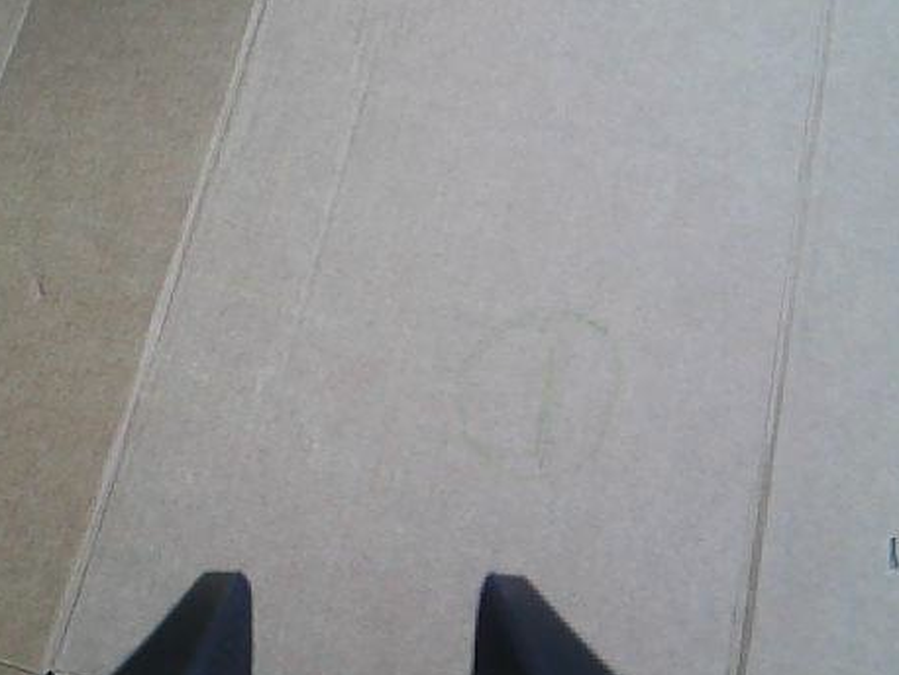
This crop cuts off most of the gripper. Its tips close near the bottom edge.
**Is the faint circle seen at column 540, row 393 left or right of the gripper, and by how much? I need it in inches. Just the number. Positive means left.**
-2.2

**From the fingertips, how far forward (along the gripper axis) is the faint circle seen at column 540, row 393? I need it in inches. Just the number.**
6.7

